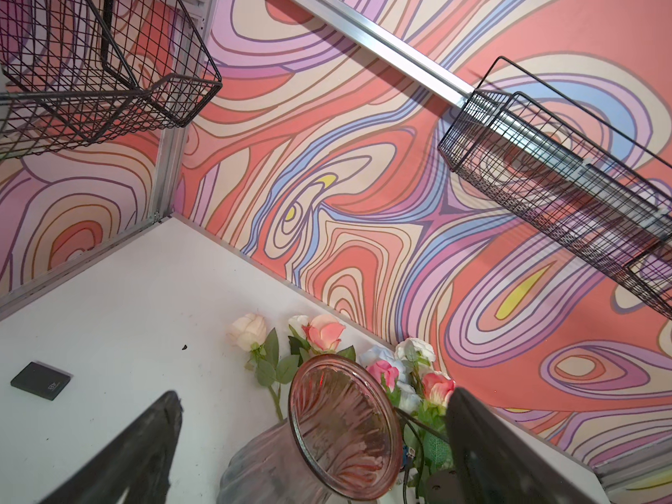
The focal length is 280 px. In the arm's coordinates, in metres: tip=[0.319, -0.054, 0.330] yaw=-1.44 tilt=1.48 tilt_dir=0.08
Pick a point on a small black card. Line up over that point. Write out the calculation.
Small black card: pixel (41, 380)
Spot straight below the gripper: below the image
Error right in the image ~ -0.172 m
Error up in the image ~ 0.141 m
Image right, in the arm's axes = (cos(yaw), sin(yaw)) = (cos(-1.44), sin(-1.44)) = (0.130, -0.991)
Image up, in the arm's axes = (-sin(yaw), cos(yaw)) = (0.991, 0.130)
Move = error right * image right + error up * image up = -0.172 * (0.130, -0.991) + 0.141 * (0.991, 0.130) = (0.117, 0.189) m
Target = tip + move = (0.319, -0.054) + (0.117, 0.189) = (0.436, 0.135) m
Distance to move = sqrt(0.117**2 + 0.189**2) = 0.222 m
Already lined up (within 0.02 m)? 0.222 >= 0.02, so no
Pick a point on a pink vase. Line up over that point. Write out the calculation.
Pink vase: pixel (346, 445)
Spot straight below the gripper: below the image
Error right in the image ~ 0.114 m
Error up in the image ~ 0.069 m
Image right, in the arm's axes = (cos(yaw), sin(yaw)) = (cos(-1.44), sin(-1.44)) = (0.130, -0.991)
Image up, in the arm's axes = (-sin(yaw), cos(yaw)) = (0.991, 0.130)
Move = error right * image right + error up * image up = 0.114 * (0.130, -0.991) + 0.069 * (0.991, 0.130) = (0.083, -0.104) m
Target = tip + move = (0.319, -0.054) + (0.083, -0.104) = (0.402, -0.158) m
Distance to move = sqrt(0.083**2 + (-0.104)**2) = 0.133 m
Already lined up (within 0.02 m)? 0.133 >= 0.02, so no
